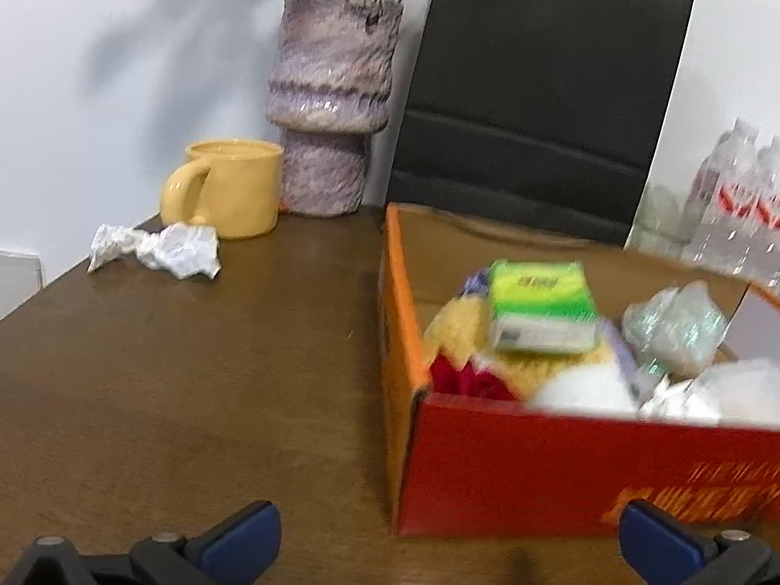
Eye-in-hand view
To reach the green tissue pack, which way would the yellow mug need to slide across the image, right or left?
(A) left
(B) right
(B)

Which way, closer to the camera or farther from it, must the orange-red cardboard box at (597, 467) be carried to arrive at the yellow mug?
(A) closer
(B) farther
(B)

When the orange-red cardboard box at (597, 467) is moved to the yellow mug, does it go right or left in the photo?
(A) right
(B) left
(B)

